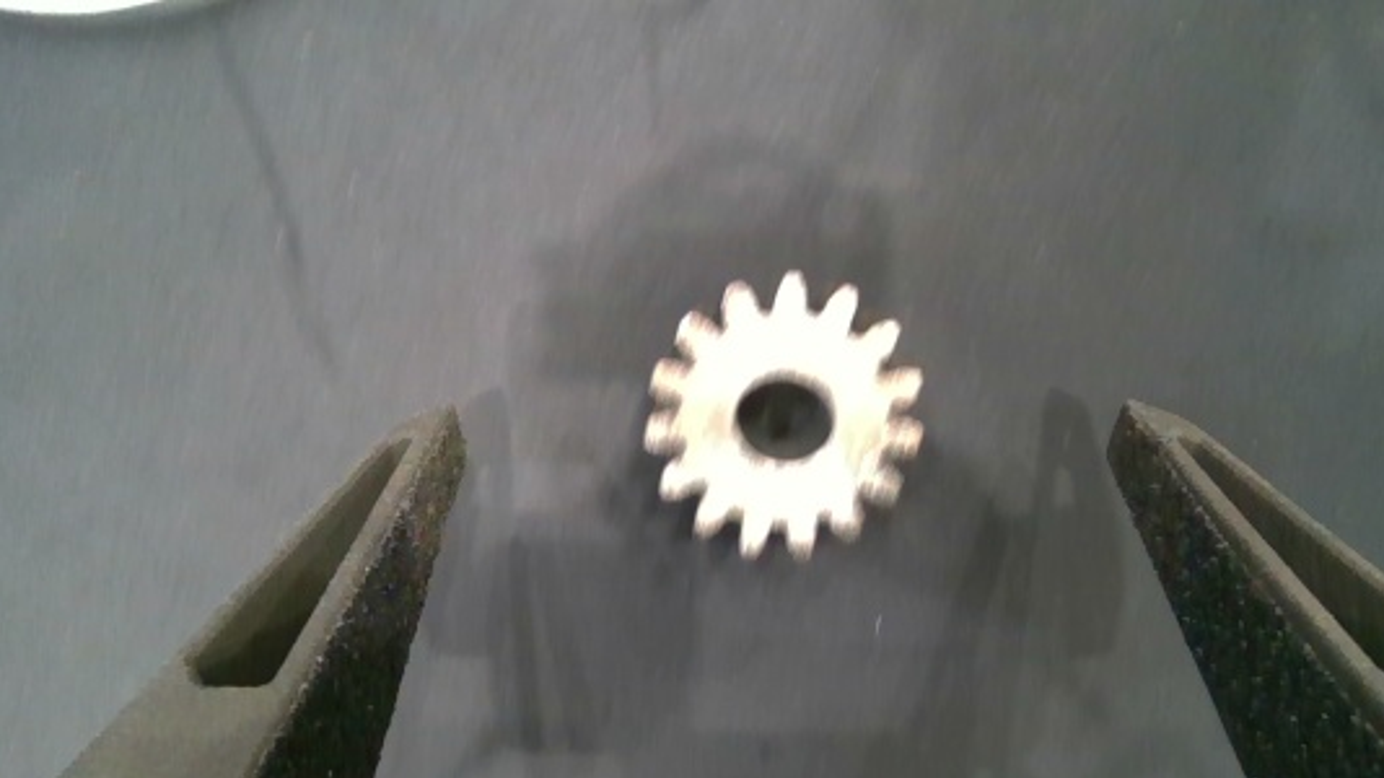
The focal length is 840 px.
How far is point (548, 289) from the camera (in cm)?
14.7
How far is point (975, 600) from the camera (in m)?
0.16
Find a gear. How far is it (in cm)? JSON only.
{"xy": [781, 429], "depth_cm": 13.6}
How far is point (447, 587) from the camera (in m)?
0.16
